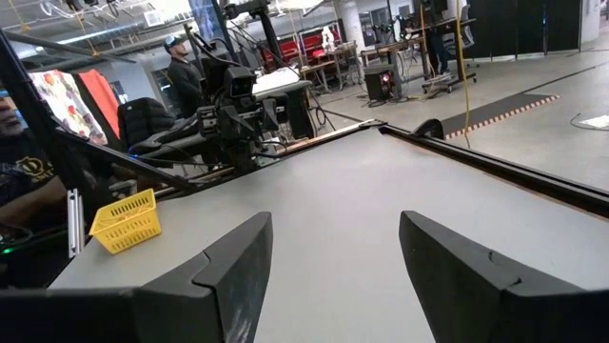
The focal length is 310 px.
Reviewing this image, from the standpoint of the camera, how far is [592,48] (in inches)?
164.22

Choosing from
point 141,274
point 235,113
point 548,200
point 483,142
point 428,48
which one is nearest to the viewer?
point 548,200

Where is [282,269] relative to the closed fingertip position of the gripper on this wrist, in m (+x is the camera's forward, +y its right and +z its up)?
(0.272, -0.044, -0.099)

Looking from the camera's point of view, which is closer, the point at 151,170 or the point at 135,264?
the point at 135,264

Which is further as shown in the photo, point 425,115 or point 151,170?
point 425,115

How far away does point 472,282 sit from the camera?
0.068 metres

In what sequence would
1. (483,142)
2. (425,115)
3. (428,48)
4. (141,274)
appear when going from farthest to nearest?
(428,48), (425,115), (483,142), (141,274)

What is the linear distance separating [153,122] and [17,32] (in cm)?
277.4

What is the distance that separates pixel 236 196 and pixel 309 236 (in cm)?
25.8

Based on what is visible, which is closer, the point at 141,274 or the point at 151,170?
the point at 141,274

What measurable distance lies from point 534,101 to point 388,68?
1.839 m

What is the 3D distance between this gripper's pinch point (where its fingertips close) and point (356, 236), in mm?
303

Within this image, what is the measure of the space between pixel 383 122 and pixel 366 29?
15.370ft

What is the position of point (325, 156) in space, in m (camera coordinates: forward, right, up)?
(0.702, 0.038, 0.038)

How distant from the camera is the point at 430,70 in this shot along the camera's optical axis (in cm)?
443.0

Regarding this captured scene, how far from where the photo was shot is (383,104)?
14.301 ft

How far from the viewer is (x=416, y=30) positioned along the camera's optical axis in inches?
153.72

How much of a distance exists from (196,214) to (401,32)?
4223 millimetres

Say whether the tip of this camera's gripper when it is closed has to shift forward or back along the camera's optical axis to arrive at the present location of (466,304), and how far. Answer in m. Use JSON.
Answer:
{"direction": "back", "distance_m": 0.039}

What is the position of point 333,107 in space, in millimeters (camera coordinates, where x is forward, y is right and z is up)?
(4819, 378, 1032)

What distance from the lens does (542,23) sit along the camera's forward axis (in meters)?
4.391

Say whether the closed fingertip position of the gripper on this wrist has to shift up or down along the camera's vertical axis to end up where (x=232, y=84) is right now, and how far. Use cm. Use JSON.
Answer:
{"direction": "up", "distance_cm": 18.4}

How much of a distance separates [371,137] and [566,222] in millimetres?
454

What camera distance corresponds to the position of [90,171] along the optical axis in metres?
0.698

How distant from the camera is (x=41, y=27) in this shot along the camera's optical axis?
378.6cm

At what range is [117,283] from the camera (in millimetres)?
458

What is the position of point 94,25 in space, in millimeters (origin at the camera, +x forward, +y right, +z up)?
(3945, -2758, 1907)
